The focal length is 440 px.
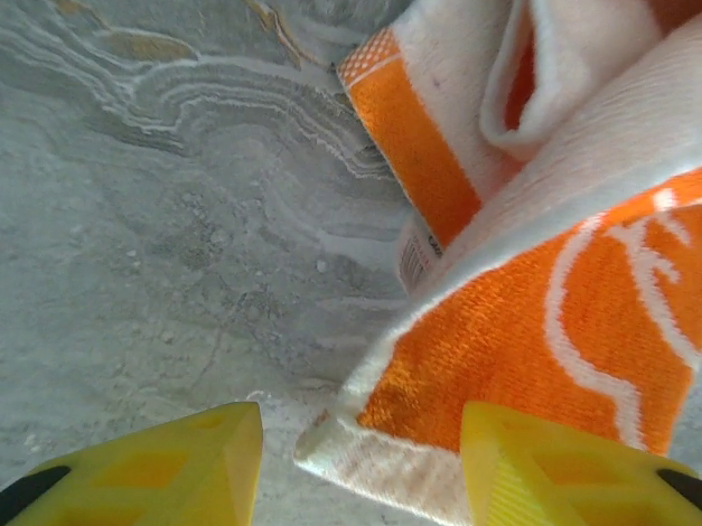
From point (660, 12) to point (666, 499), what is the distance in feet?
0.394

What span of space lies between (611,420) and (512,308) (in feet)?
0.140

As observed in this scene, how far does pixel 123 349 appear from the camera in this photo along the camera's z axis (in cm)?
9.3

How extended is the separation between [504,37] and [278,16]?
0.057 metres

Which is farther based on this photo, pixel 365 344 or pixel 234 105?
pixel 365 344

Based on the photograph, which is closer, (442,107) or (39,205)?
(39,205)

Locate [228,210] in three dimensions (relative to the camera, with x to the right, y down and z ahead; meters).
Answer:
(-0.026, -0.011, 0.095)

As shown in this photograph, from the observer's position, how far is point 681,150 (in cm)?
8.6

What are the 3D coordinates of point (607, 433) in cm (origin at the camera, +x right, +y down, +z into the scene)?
(6.7, 4.5, 11.3)

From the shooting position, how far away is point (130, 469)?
7.0 cm

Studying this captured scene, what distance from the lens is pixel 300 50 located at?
3.69 inches

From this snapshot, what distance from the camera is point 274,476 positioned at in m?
0.113

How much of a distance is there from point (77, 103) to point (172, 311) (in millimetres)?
44

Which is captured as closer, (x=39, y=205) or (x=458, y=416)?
(x=39, y=205)

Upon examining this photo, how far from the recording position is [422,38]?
4.01 inches

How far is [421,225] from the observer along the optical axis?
114 millimetres

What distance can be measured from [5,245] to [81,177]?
18 mm

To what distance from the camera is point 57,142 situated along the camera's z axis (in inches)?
3.19

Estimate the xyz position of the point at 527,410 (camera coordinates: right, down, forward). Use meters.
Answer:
(0.044, 0.037, 0.109)

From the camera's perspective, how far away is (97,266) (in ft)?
0.288

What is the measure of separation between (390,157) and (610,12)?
0.068m
